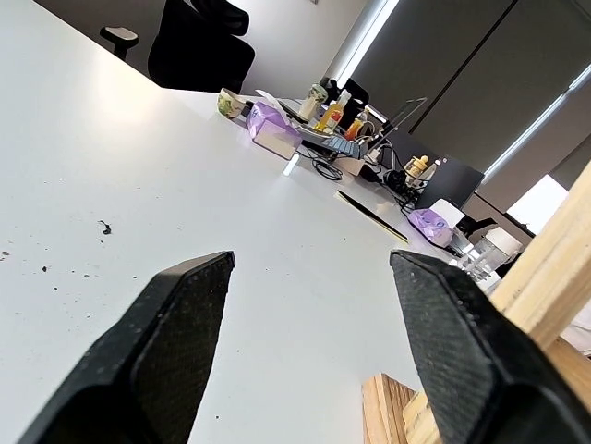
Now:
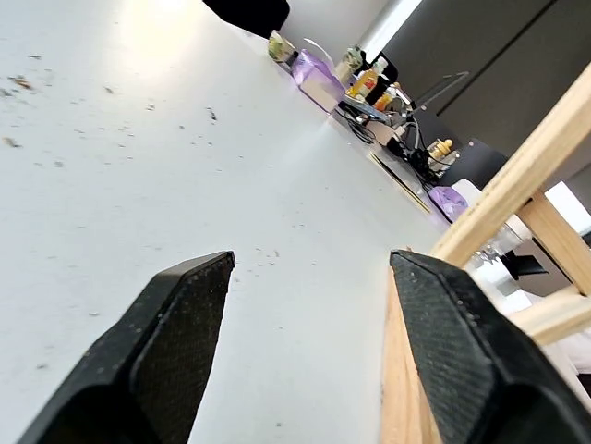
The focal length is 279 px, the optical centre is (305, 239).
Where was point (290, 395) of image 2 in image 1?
out of view
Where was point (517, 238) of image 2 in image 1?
[503, 254]
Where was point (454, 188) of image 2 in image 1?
[433, 209]
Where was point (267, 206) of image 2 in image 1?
hidden
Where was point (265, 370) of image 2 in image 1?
out of view
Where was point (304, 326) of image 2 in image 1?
out of view
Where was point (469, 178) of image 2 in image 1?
[446, 196]
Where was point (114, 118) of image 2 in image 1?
out of view
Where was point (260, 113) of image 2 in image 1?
[192, 192]
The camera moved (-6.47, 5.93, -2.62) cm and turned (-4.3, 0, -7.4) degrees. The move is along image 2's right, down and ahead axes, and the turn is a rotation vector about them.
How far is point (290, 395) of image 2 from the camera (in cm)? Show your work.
Same point in image 1: out of view, so can't triangulate
Depth: about 12.5 cm
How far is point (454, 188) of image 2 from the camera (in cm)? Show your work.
Same point in image 1: (433, 209)
Lens distortion: small
With the camera's turn undone = (433, 209) rotated by (4.3, 0, 7.4) degrees = (438, 205)
Disparity in y = 205 - 188 = 17 px
Pixels from centre = 205 - 239 = -34 px
Depth = (focal length * move down - pixels from centre * move ahead) / disparity = (279 * 5.93 - (-34) * (-2.62)) / 17 = (1654.47 - 89.08) / 17 = 1565.39 / 17 = 92.1 cm
